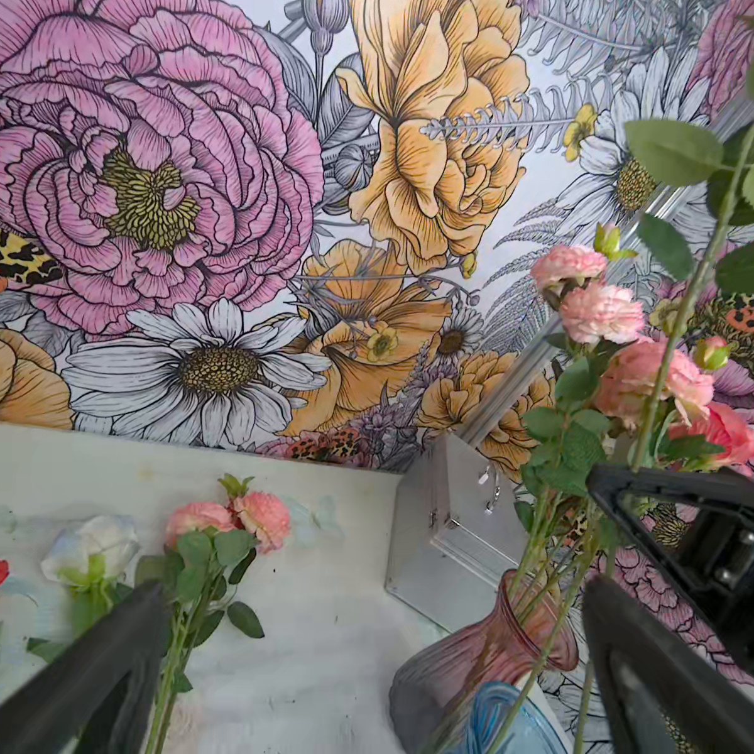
The pink rose at column 601, row 312 lands on which side, left or right, if the image is flipped top-to-bottom?
right

With the camera turning rightward, would whatever is at the centre of the current view leave the shot earlier or later than the smoky pink vase?
earlier

